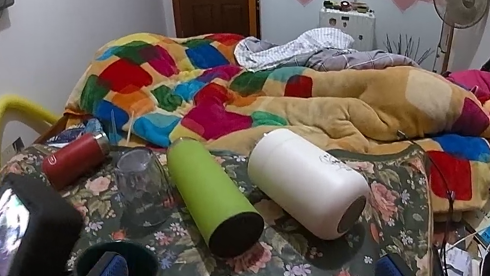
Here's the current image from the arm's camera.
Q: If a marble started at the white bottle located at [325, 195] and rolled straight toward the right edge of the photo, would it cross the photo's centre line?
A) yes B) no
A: B) no
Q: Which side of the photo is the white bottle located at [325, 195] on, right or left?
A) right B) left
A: A) right
